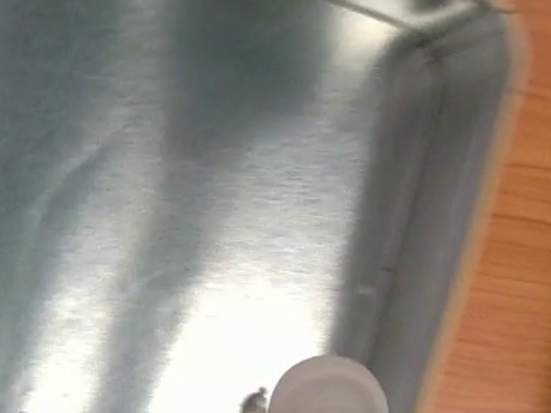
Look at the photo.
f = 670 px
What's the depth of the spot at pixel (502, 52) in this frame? 20.9 centimetres
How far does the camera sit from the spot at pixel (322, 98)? 20.2 centimetres
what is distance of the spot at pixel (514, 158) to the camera 21.5 centimetres
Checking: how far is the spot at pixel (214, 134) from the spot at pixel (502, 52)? 9.4 centimetres
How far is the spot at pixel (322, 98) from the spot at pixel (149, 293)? 7.7 centimetres
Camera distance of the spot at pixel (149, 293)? 19.8 centimetres
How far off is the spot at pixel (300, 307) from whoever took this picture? 20.4 centimetres
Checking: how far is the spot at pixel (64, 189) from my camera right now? 19.3 centimetres
